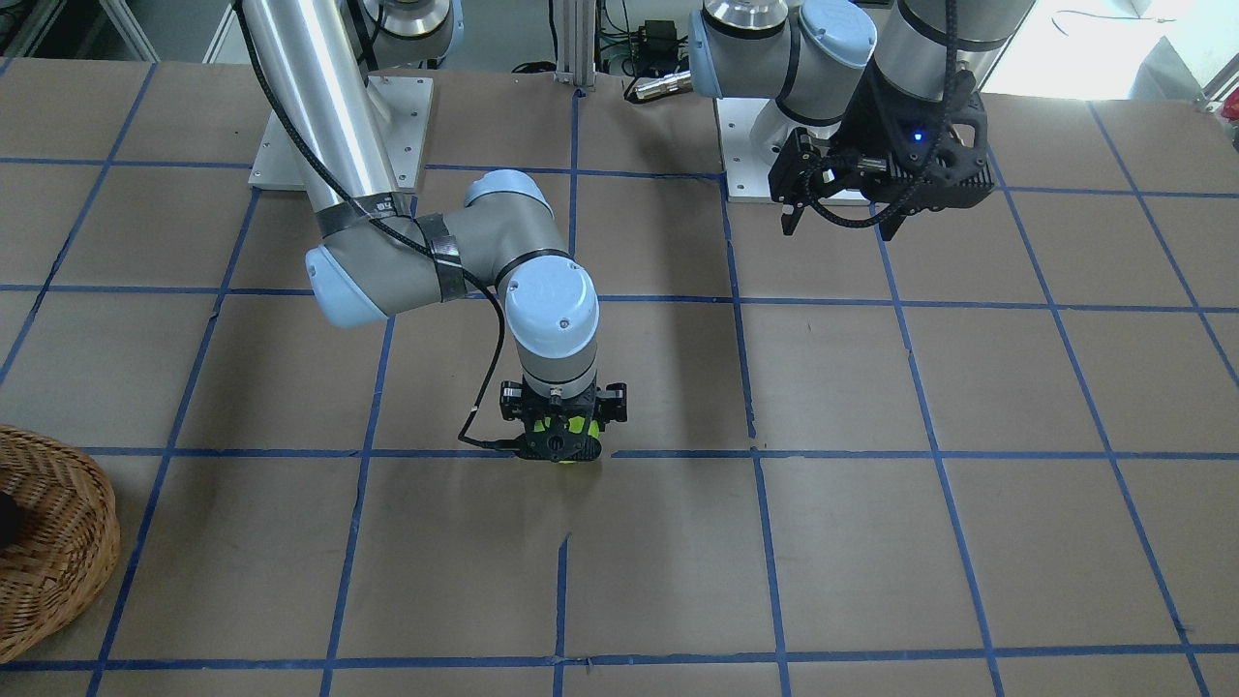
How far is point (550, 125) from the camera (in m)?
1.146
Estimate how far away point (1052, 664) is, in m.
0.756
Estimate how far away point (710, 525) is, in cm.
81.6
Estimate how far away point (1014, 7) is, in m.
0.394
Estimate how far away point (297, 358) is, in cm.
90.3
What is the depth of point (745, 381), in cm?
91.7
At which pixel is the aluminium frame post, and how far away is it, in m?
(577, 18), 1.087 m
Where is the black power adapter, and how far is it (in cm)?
(660, 35), 221.8 cm
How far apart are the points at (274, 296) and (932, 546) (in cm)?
92.9
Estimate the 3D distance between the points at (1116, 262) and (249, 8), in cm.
118.7
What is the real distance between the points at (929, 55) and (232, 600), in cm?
84.2
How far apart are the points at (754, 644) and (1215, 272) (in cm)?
94.1
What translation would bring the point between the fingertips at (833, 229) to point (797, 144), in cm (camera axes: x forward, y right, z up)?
-9.0, -5.7, 5.0
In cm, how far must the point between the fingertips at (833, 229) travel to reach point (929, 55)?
20.7
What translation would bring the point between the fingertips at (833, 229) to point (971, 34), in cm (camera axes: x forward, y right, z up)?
-21.2, 1.7, 7.9
